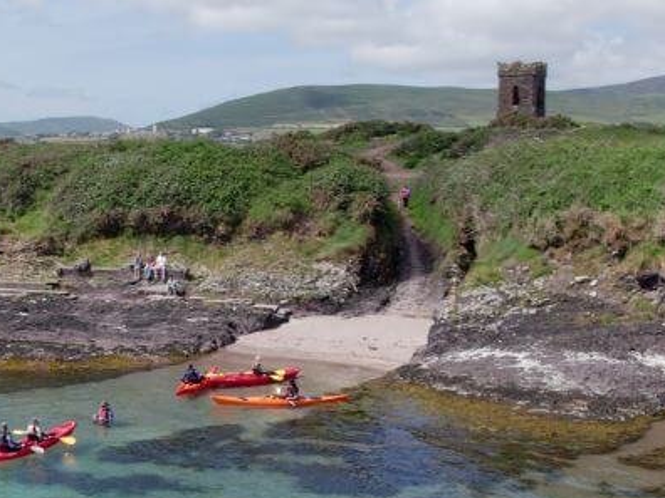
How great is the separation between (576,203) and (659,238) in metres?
4.20

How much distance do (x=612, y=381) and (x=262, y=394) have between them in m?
10.8

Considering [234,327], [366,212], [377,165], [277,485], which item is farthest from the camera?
[377,165]

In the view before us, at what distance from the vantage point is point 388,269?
4574 centimetres

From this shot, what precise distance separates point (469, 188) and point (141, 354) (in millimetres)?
19897

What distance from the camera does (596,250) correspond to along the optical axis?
38.7 m

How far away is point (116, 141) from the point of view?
6209 cm

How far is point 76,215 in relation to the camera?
156 feet

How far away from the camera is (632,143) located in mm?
46380

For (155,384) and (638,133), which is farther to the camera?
(638,133)

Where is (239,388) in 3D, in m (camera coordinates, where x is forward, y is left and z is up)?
(31.87, 3.24, -4.77)

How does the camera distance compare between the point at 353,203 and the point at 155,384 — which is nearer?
the point at 155,384

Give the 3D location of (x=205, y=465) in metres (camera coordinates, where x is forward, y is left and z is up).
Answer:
(25.16, 3.48, -5.92)

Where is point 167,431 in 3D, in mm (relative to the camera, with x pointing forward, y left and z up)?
(27762, 5019, -5540)

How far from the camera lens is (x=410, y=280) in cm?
4528

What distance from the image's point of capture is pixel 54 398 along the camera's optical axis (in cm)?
3036

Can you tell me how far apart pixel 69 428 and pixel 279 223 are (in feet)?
70.2

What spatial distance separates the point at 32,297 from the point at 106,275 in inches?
159

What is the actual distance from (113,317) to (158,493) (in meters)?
16.9

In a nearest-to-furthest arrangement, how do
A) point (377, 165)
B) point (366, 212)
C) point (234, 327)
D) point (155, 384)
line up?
1. point (155, 384)
2. point (234, 327)
3. point (366, 212)
4. point (377, 165)

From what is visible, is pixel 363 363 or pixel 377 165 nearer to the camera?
pixel 363 363

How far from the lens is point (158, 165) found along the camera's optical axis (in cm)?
5053

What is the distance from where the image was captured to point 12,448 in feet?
81.1
